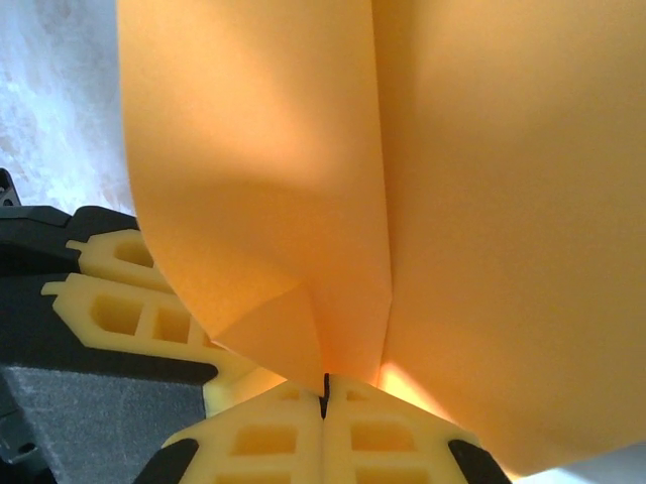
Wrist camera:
Guess how far the surface at <402, 355> is from the lens. Answer in inches. Just the number. 4.0
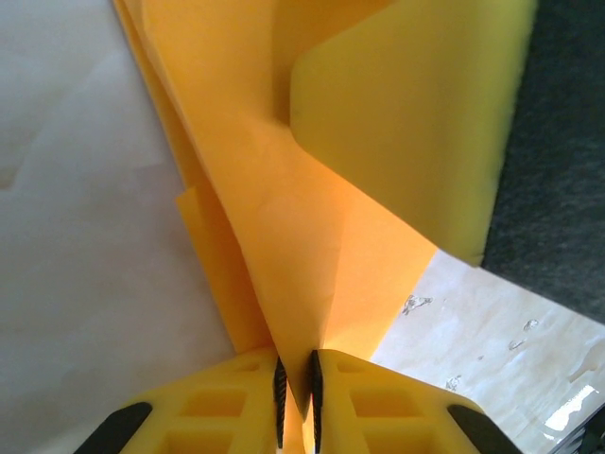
Guess how far the surface at <109, 331> is from the lens. Answer in inches. Just the number. 2.9
